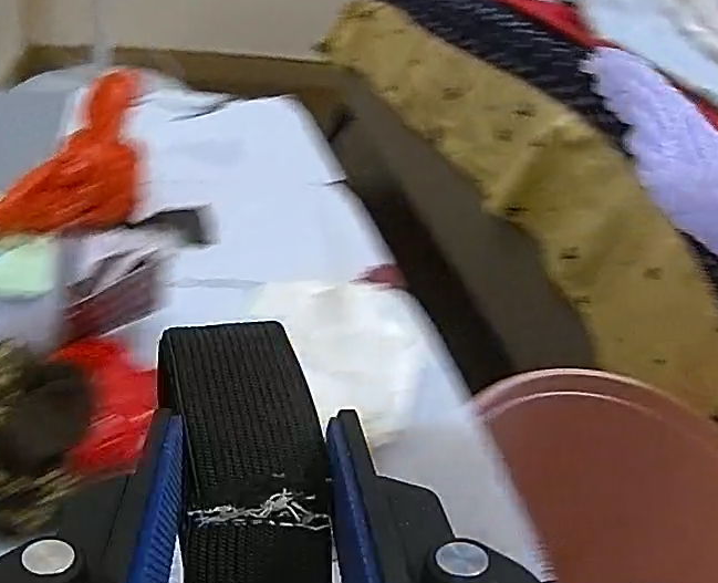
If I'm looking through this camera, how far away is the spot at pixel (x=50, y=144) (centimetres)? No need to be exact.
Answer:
52
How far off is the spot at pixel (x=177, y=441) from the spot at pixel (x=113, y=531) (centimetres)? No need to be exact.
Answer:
3
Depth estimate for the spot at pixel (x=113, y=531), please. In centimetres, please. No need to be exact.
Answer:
8
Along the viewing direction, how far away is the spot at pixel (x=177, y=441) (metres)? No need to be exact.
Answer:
0.11
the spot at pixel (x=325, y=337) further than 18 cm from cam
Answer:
yes
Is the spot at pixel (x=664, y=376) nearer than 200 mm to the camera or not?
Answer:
no
